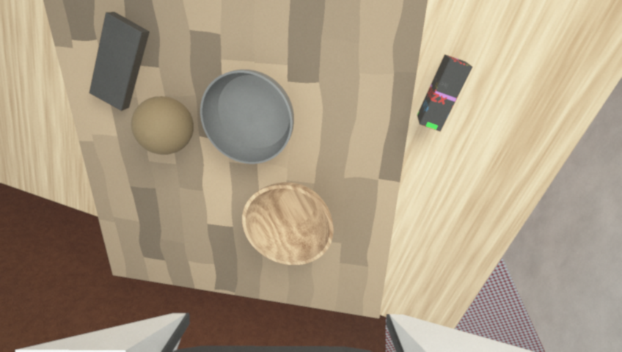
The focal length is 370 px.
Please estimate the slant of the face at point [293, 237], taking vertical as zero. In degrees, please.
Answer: 35 deg
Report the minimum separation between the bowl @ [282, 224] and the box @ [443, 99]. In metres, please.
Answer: 0.132 m
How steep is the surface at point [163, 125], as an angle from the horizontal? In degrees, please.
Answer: 36 deg
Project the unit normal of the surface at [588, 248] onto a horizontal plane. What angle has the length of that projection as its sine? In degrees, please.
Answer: 90 deg
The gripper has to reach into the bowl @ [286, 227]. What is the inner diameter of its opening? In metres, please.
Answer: 0.101 m
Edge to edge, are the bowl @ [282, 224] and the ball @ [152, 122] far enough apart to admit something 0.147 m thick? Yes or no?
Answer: no
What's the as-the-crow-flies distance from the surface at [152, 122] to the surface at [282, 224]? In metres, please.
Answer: 0.199 m
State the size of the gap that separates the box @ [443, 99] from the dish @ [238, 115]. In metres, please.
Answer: 0.131 m
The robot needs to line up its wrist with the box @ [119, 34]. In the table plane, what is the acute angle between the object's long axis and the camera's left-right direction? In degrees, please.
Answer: 63 deg
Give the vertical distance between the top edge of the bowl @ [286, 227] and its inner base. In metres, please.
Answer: 0.050 m
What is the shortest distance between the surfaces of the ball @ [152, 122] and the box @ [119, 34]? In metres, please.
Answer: 0.030 m
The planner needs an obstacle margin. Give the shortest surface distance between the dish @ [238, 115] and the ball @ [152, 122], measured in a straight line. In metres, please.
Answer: 0.014 m
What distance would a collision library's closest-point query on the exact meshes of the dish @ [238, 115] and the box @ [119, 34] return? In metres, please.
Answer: 0.091 m
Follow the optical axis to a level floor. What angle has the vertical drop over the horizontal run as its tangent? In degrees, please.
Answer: 63 deg
